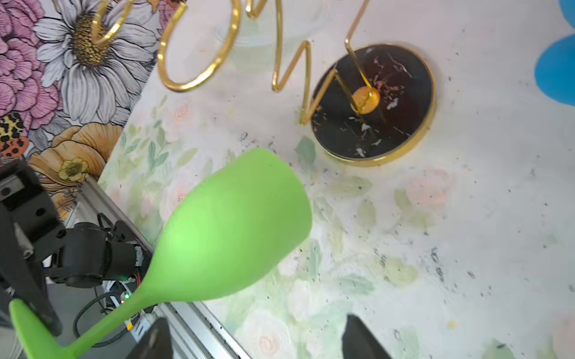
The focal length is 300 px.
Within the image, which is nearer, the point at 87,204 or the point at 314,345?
the point at 314,345

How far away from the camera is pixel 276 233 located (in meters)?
0.20

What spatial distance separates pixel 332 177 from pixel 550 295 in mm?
226

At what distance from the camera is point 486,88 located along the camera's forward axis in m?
0.35

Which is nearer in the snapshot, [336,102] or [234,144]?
[336,102]

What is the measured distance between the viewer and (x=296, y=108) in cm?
46.7

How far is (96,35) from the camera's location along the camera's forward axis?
24.47 inches

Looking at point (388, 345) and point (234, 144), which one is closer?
point (388, 345)

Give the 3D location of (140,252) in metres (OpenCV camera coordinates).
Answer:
(-0.268, 0.124, 0.534)

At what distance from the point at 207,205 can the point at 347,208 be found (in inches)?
9.50

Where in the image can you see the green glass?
(234,224)

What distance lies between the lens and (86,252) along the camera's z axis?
1.388ft

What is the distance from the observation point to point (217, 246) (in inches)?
7.18

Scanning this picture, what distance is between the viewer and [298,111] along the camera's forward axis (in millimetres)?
465

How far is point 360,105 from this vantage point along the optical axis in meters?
0.39

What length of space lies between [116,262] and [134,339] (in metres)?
0.14

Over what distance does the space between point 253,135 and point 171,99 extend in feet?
0.83

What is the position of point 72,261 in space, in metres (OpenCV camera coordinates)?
(-0.310, 0.110, 0.412)
